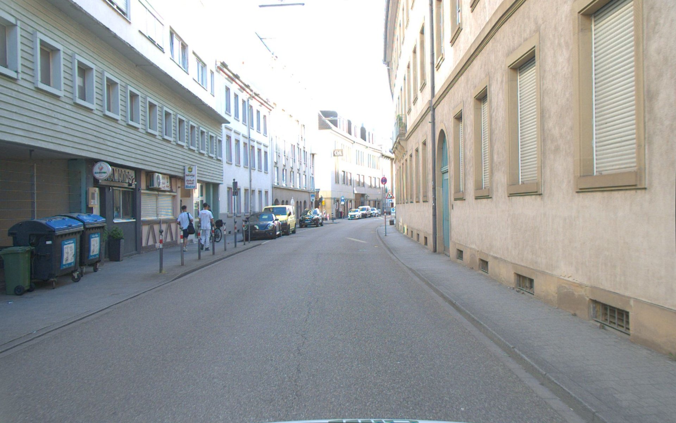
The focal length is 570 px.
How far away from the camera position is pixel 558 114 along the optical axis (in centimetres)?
826

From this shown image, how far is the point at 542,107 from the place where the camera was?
883 cm

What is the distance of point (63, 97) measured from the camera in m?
14.1

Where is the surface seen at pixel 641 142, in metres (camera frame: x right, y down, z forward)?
(3.20, -0.67, 6.10)

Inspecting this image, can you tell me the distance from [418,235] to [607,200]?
18.5 m

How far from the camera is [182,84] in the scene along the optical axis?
25.9 m

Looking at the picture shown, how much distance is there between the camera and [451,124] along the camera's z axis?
1667cm

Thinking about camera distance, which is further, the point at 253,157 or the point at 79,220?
the point at 253,157

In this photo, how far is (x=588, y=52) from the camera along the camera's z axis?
7.42 meters

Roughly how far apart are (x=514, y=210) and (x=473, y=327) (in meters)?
3.40

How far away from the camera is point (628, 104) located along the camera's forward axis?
6718 millimetres

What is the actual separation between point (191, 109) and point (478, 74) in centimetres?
1691

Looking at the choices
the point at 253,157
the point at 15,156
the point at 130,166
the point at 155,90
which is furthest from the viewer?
the point at 253,157

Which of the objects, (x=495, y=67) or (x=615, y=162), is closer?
(x=615, y=162)

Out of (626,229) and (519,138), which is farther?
(519,138)

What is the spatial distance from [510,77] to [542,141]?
200cm

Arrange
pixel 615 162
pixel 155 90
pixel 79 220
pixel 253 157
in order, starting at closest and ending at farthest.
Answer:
pixel 615 162 → pixel 79 220 → pixel 155 90 → pixel 253 157

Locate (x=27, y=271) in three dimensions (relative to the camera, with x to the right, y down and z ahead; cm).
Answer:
(-653, 124, 1174)

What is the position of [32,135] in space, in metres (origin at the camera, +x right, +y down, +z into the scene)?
(-6.90, -1.54, 12.62)

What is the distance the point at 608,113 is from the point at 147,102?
1698 centimetres

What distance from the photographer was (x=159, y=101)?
21.9 m

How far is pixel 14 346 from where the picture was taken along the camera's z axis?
6.90 metres

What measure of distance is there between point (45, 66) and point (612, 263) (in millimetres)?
12961
